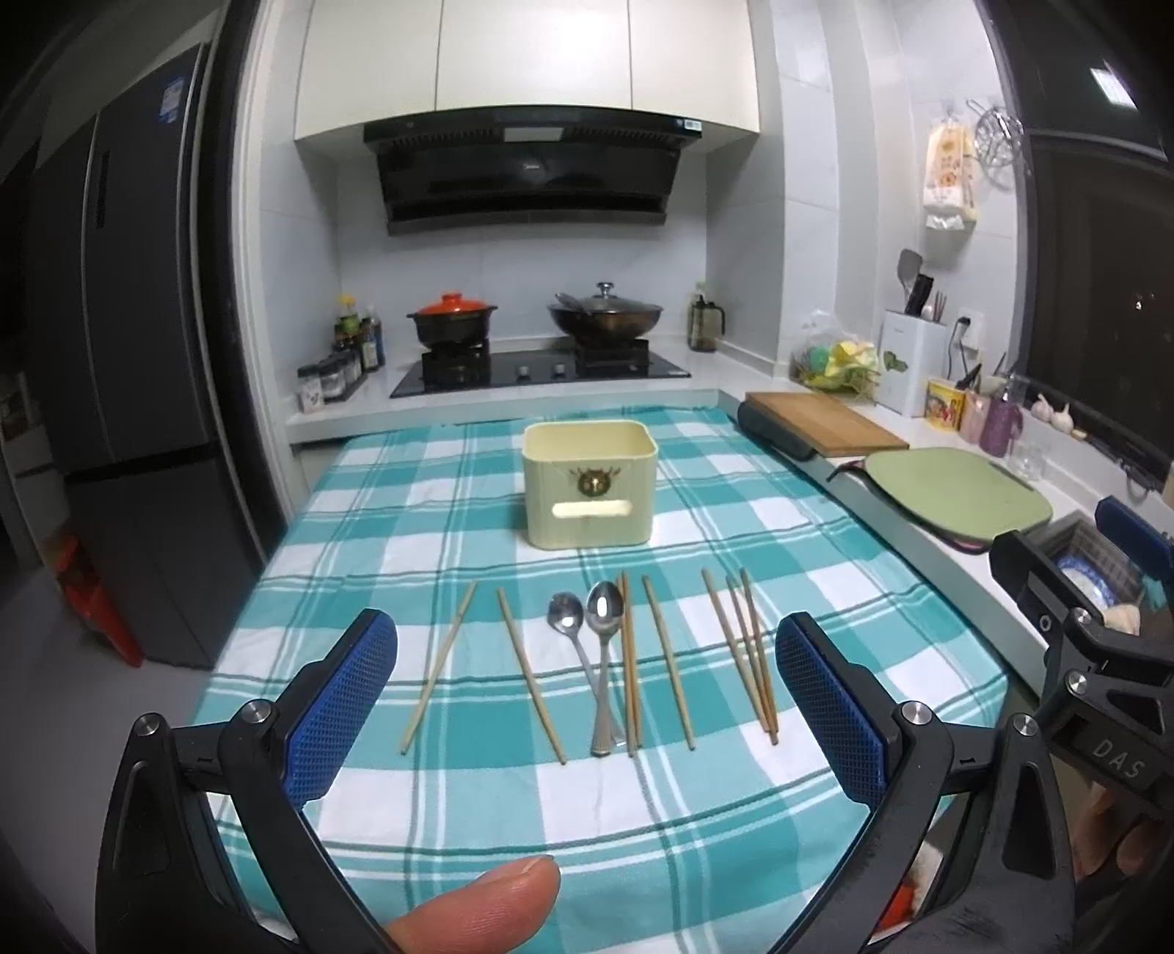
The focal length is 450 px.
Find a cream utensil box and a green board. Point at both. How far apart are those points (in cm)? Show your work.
Cream utensil box: at (588, 475), depth ~ 51.6 cm
Green board: at (960, 492), depth ~ 52.4 cm
Difference in the image plane ~ 58.1 cm
Depth difference = 52.4 - 51.6 = 0.8 cm
Straight-line distance = sqrt(difference in the image plane**2 + depth difference**2) = sqrt(58.1**2 + 0.8**2) = 58.1 cm
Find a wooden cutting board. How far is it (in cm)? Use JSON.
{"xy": [825, 422], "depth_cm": 75.3}
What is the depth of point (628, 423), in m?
0.621
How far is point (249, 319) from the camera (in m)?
0.691
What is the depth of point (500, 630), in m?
0.437
